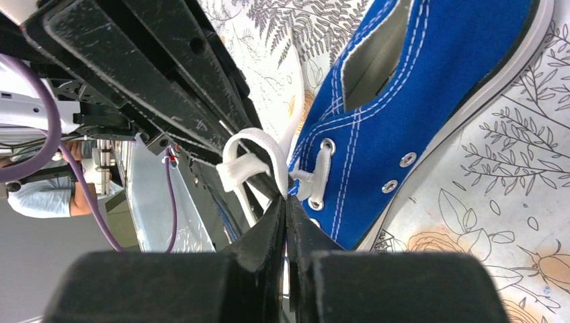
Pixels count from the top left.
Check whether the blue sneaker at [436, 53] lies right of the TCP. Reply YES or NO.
YES.
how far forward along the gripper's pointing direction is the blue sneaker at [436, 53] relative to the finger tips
Approximately 0.5 inches.
